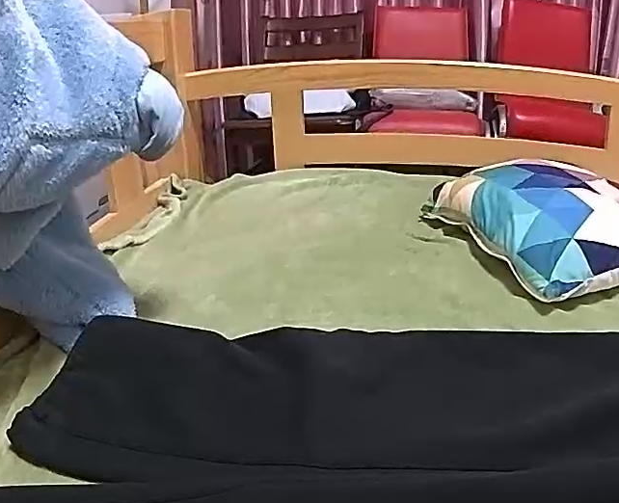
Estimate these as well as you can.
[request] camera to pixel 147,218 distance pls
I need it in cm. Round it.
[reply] approximately 107 centimetres
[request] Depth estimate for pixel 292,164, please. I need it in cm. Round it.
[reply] approximately 121 centimetres
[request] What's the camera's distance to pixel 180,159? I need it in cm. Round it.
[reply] approximately 120 centimetres
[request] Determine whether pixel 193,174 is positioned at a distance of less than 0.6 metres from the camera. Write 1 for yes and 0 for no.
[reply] 0
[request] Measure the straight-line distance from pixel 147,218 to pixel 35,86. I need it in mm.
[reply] approximately 605 millimetres
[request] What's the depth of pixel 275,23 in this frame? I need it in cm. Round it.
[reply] approximately 234 centimetres
